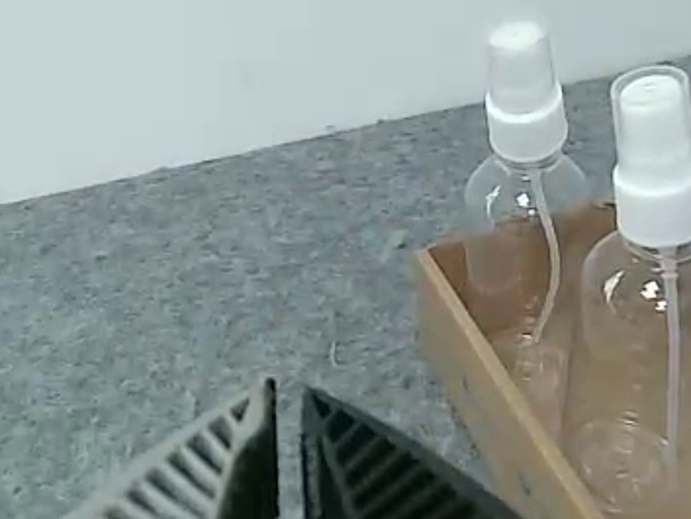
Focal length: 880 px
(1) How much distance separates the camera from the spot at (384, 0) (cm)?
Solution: Approximately 43.1cm
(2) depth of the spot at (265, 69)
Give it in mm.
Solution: Approximately 441mm
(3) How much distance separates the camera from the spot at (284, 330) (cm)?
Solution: Approximately 33.3cm
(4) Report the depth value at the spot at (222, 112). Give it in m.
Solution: Approximately 0.448m
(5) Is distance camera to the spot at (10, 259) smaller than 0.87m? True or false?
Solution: True
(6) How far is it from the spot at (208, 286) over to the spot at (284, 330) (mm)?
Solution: Approximately 44mm
